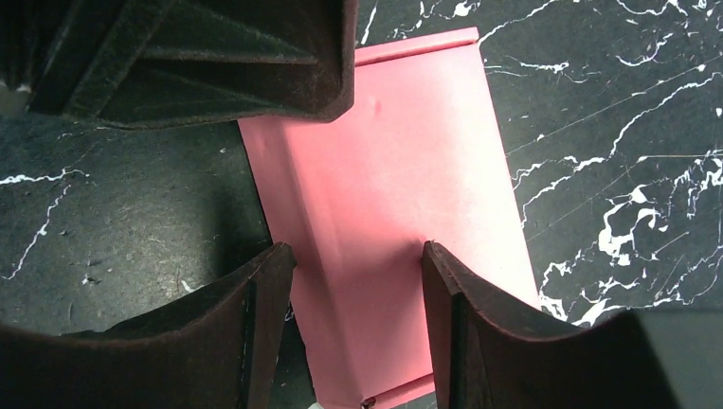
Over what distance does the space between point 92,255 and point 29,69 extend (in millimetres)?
99

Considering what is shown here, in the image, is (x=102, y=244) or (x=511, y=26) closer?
(x=102, y=244)

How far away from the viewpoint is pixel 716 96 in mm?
218

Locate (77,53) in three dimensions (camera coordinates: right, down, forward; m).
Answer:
(-0.044, -0.024, 0.065)

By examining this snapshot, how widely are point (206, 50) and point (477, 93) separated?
0.107m

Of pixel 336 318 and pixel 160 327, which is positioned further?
pixel 336 318

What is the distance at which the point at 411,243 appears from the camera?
0.489ft

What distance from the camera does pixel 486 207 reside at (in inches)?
6.20

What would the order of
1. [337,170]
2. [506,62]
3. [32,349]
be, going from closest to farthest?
[32,349]
[337,170]
[506,62]

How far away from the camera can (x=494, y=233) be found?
6.24 inches

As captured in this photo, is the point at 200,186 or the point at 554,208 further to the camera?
the point at 554,208

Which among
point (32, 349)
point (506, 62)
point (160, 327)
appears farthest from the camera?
point (506, 62)

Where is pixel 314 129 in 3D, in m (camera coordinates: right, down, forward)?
(-0.016, -0.025, 0.139)

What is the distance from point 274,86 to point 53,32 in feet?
0.179

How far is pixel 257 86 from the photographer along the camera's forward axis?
110mm

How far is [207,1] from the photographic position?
0.263ft

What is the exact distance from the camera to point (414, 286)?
0.150m

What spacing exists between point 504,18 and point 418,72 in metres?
0.069

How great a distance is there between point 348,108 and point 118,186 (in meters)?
0.088

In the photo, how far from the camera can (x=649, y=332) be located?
32mm

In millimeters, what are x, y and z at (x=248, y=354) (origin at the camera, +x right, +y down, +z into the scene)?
(-26, 35, 95)

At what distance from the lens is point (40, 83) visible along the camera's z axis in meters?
0.068

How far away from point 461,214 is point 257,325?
0.087 metres
